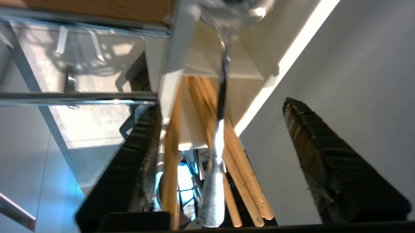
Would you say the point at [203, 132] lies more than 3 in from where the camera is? Yep
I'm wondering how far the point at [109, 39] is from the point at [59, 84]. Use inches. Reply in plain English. Straight line: 9.3 in.
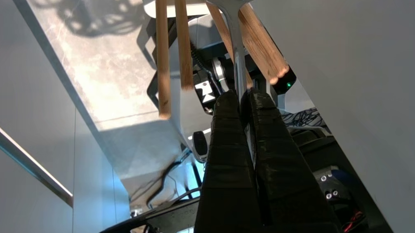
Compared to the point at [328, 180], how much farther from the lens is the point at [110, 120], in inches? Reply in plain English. The gap is 27.2 in.
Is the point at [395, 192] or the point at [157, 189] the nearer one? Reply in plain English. The point at [395, 192] is closer to the camera.
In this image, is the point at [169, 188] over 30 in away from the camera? Yep
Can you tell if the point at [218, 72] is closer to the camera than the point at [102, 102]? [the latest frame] Yep
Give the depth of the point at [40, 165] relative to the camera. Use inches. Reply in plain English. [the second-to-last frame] Depth: 26.7 in.
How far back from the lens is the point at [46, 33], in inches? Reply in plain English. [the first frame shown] Its depth is about 21.8 in.
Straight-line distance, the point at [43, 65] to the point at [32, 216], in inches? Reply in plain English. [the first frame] approx 17.2 in
